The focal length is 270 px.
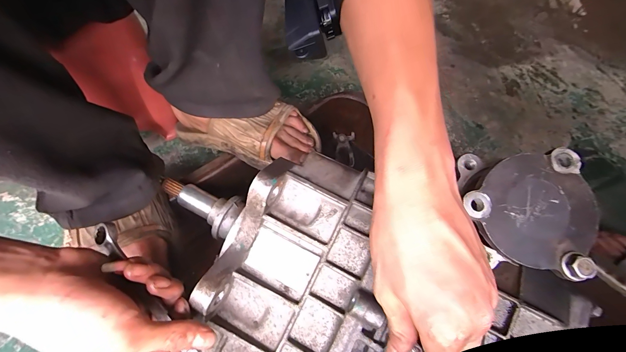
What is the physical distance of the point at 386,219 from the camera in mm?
166

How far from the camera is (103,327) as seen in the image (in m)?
0.164

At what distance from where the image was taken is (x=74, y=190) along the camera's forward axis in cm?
19.3

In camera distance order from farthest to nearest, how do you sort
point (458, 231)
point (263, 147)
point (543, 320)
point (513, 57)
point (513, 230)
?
point (513, 57), point (263, 147), point (543, 320), point (513, 230), point (458, 231)

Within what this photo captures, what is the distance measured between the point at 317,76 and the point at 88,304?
56.5cm

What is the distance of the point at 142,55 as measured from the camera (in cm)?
41.4

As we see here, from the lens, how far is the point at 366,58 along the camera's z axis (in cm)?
18.3

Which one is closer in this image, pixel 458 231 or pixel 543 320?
pixel 458 231

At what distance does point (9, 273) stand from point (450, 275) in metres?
0.251

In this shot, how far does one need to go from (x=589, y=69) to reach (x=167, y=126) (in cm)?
100.1

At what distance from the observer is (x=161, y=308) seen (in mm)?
212

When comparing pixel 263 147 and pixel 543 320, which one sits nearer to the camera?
pixel 543 320

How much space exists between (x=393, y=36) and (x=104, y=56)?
0.398m

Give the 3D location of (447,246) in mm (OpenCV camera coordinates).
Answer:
(75, 39, 153)

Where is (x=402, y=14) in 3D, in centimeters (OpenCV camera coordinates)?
(5.7, -10.3, 17.4)

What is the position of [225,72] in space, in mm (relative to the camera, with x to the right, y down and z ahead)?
(-82, -96, 255)

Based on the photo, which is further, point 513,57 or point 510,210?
point 513,57

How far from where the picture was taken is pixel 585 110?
61.7 centimetres

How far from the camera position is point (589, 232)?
0.589ft

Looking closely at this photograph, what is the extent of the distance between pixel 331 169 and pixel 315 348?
0.507ft

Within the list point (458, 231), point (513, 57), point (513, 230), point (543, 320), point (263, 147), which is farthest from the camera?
point (513, 57)

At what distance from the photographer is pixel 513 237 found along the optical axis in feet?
0.593

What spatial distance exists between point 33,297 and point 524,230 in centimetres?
30.3
